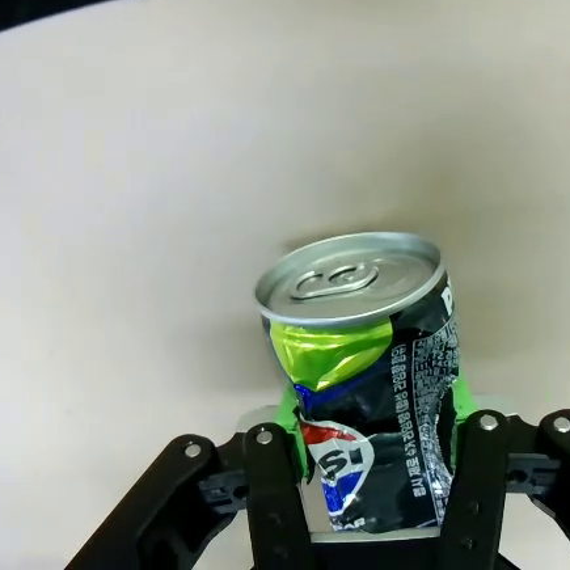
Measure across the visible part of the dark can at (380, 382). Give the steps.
Physical span ≈ 4.4 cm
Edge pixels: (299, 408), (458, 358)
Apparent span = √((458 − 299)² + (408 − 358)²) = 167 px
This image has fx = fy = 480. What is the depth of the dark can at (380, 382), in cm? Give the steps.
Depth = focal length × physical span ÷ apparent span = 480 × 4.4 ÷ 167 = 12.6 cm
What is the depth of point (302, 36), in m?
0.12
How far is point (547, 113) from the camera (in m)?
0.14
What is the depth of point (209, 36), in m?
0.12
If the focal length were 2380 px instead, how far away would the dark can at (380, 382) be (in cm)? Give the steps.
Depth = focal length × physical span ÷ apparent span = 2380 × 4.4 ÷ 167 = 62.7 cm
